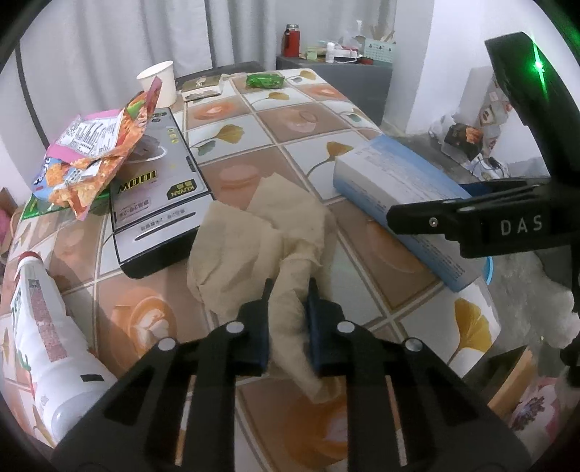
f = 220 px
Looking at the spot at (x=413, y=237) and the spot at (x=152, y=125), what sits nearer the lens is the spot at (x=413, y=237).
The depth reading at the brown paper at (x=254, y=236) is 13.0cm.
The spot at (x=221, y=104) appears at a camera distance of 31.1cm.
